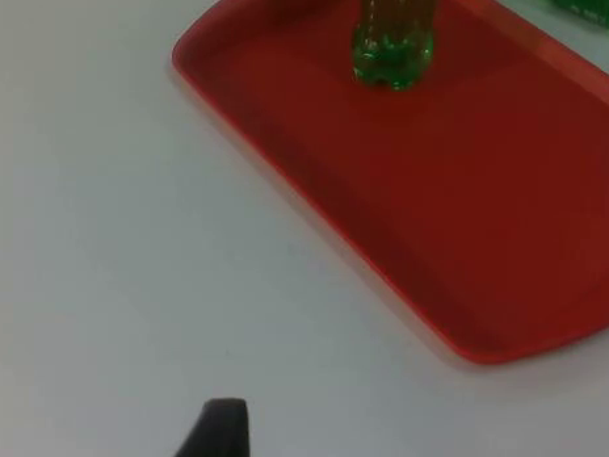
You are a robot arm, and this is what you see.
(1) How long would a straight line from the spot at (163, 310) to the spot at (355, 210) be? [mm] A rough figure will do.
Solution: 142
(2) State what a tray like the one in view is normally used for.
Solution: It is normally used for holding or carrying items.
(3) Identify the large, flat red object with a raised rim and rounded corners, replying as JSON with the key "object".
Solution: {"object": "tray"}
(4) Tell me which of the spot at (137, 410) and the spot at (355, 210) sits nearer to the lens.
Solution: spot at (137, 410)
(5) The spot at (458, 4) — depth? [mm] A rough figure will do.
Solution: 684
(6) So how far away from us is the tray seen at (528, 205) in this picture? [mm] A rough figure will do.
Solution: 537
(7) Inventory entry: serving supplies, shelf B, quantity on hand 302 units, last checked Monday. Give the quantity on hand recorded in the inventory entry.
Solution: 302 units
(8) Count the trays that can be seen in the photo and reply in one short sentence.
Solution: There is one tray in view.
